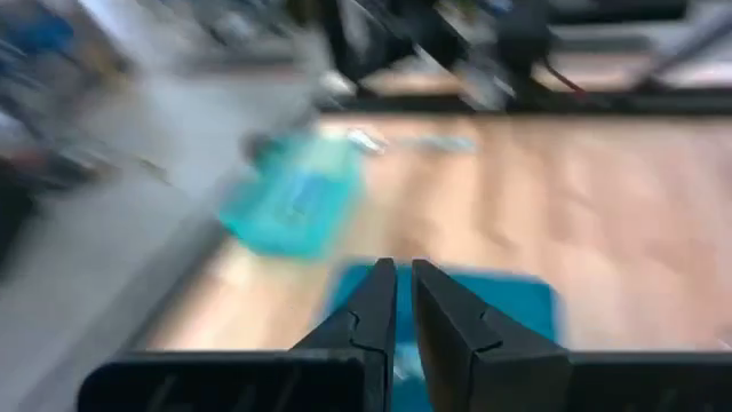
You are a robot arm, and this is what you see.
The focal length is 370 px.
what is distance of the spot at (700,236) to the camera
a. 39 centimetres
b. 77 centimetres
a. 39 centimetres
Of the spot at (384,317) and the spot at (249,73), which one is farther from the camera?
a. the spot at (249,73)
b. the spot at (384,317)
a. the spot at (249,73)
Checking: how far is the spot at (502,68) from my camera right now?
a. 271 centimetres
b. 126 centimetres
c. 27 centimetres
d. 59 centimetres
d. 59 centimetres
The spot at (675,324) and the spot at (168,74): which is further from the camera?
a. the spot at (168,74)
b. the spot at (675,324)
a. the spot at (168,74)
Give me the range from the camera to the spot at (95,165).
a. 355 centimetres
b. 250 centimetres
b. 250 centimetres
Tell me how far it is between the spot at (95,165) and the spot at (384,317).
a. 308 centimetres
b. 575 centimetres
a. 308 centimetres
Could you work out the distance between the spot at (700,236) and the spot at (249,73)?
a. 361 centimetres
b. 716 centimetres
a. 361 centimetres
